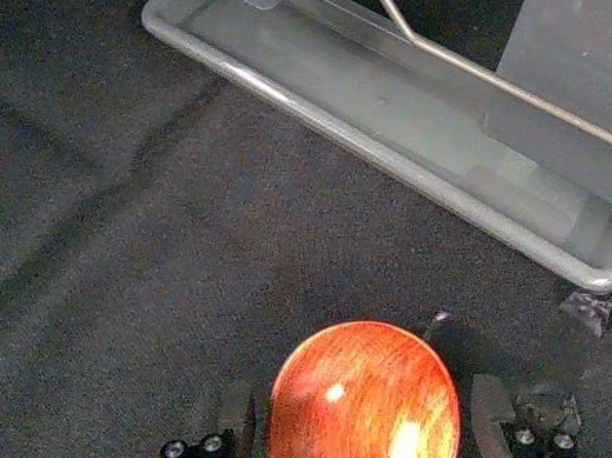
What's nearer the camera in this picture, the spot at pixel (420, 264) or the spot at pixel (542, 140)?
spot at pixel (542, 140)
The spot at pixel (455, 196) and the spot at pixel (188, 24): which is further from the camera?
spot at pixel (188, 24)
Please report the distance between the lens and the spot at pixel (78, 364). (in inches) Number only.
8.3
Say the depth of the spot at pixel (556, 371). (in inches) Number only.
7.8
